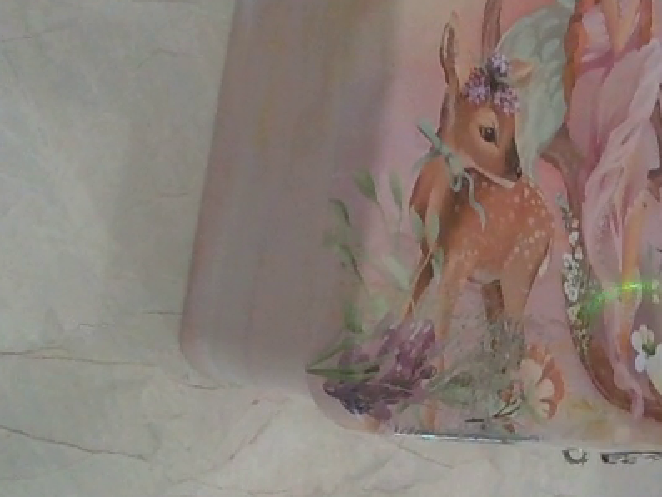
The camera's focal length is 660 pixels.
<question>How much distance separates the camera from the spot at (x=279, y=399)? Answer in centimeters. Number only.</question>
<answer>21.2</answer>
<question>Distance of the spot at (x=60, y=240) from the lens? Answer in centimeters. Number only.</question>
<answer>17.5</answer>
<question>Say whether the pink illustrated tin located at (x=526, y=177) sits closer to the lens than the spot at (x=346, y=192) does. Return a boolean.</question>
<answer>False</answer>
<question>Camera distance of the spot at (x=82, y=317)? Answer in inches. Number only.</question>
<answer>7.0</answer>
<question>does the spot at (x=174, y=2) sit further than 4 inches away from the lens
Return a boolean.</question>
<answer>True</answer>
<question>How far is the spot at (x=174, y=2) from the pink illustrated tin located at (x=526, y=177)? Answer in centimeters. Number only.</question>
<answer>11.5</answer>
